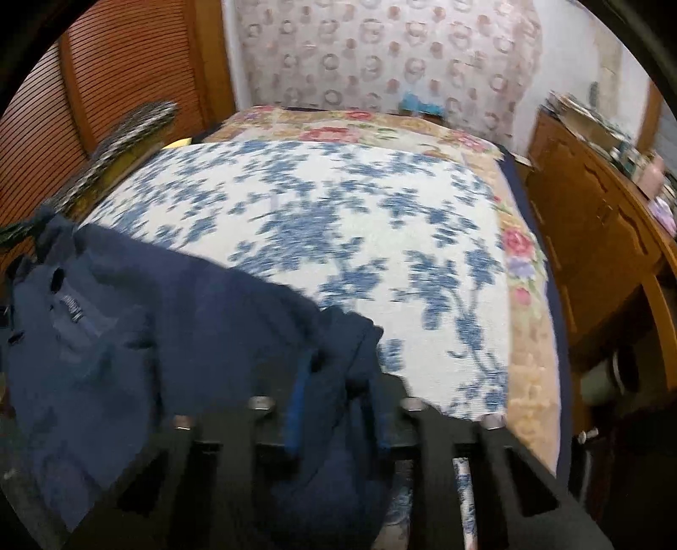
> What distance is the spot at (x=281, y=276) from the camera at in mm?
208mm
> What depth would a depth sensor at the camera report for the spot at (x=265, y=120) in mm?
1128mm
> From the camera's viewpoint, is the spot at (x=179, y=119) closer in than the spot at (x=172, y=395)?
no
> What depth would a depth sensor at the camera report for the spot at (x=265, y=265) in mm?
216mm
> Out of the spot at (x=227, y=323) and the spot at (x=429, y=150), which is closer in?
the spot at (x=227, y=323)
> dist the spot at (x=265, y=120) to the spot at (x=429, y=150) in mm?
819mm
